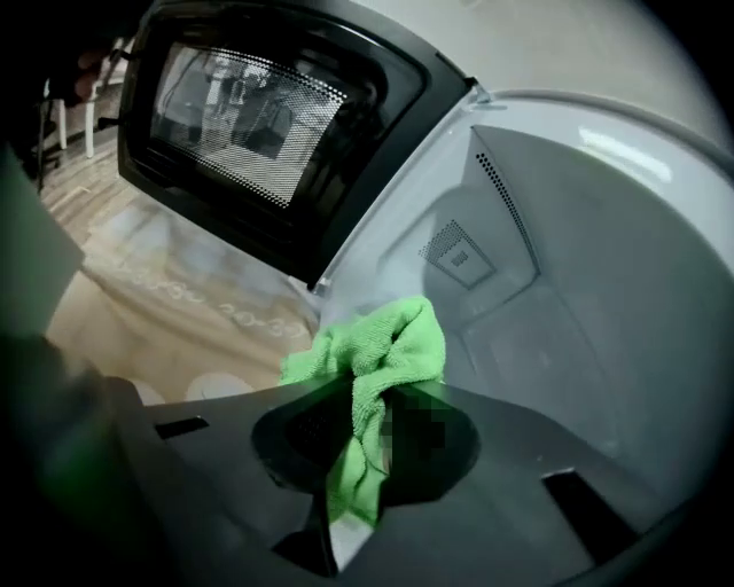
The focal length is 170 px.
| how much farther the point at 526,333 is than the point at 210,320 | 92 mm |
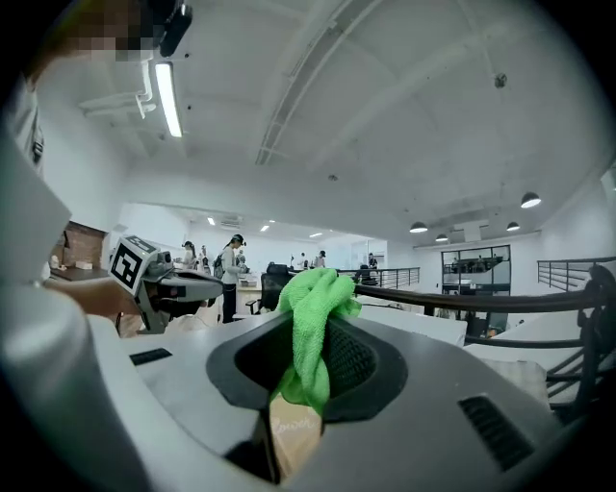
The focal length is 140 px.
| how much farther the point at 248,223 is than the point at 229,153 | 2607 mm |
